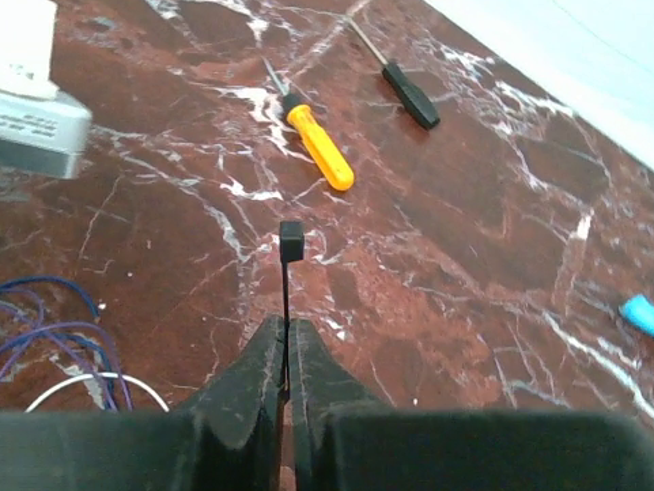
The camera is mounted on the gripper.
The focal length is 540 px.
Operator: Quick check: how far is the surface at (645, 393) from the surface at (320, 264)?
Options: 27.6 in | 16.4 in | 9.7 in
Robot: 9.7 in
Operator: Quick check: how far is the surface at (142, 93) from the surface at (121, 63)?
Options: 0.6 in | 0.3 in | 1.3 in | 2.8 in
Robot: 1.3 in
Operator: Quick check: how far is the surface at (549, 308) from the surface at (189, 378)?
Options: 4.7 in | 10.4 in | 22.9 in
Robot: 10.4 in
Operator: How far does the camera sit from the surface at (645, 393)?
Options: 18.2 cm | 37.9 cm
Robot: 37.9 cm
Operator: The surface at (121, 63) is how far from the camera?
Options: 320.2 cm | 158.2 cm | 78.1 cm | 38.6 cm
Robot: 38.6 cm
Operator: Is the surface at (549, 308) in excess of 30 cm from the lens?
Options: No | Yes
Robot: Yes
